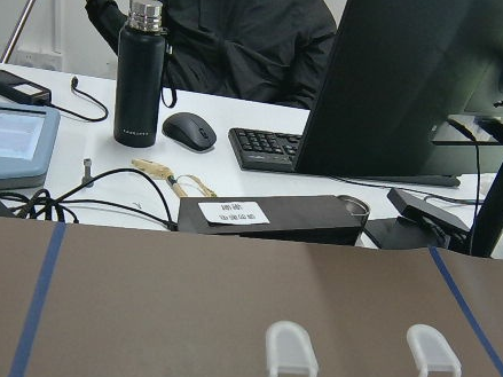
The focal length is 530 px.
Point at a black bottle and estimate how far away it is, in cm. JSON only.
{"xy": [142, 45], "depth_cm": 79.5}
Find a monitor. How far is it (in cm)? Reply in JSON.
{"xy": [430, 48], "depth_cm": 58.4}
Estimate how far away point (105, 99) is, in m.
1.022
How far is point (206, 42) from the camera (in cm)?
136.9
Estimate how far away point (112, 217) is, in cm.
71.1
